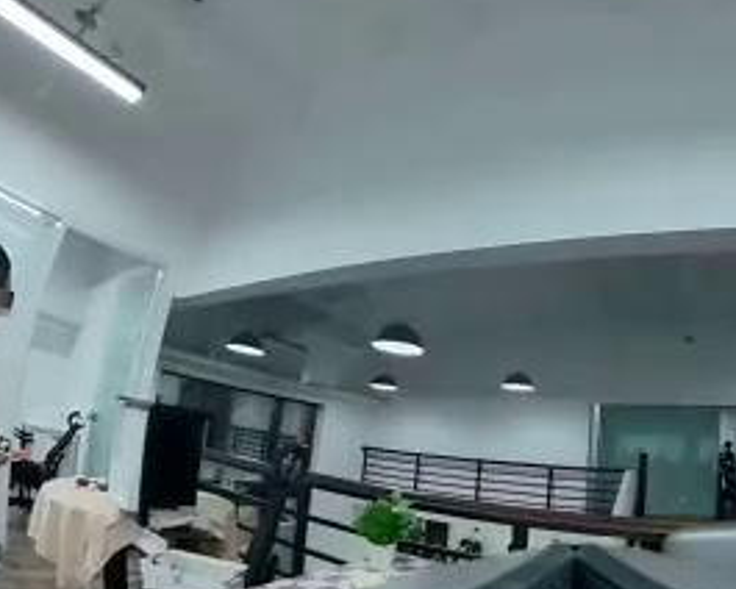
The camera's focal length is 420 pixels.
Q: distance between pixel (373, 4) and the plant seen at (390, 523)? 9.8 ft
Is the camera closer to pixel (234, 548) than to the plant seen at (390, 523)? no
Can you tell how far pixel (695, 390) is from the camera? 15.5 ft
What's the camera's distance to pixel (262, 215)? 11.6 ft
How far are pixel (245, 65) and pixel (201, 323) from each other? 14.4 ft
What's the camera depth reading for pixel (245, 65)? 11.2 ft
